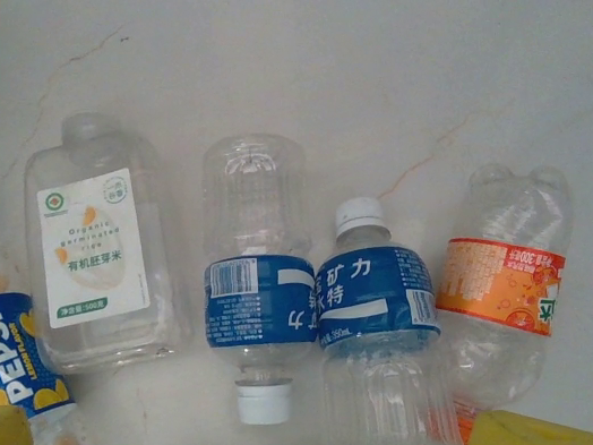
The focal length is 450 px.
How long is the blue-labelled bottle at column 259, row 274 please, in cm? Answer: Probably 16.0 cm.
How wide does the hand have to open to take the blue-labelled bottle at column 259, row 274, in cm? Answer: Best guess: 5.9 cm.
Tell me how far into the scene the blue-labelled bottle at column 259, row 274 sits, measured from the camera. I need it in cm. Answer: Close to 23.2 cm.
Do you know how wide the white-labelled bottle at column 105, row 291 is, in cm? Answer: I'd estimate 8.7 cm.
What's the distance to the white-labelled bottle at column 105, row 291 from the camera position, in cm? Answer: 25.2 cm from the camera.
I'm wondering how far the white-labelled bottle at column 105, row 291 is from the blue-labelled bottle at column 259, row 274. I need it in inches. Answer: My estimate is 3.5 in.
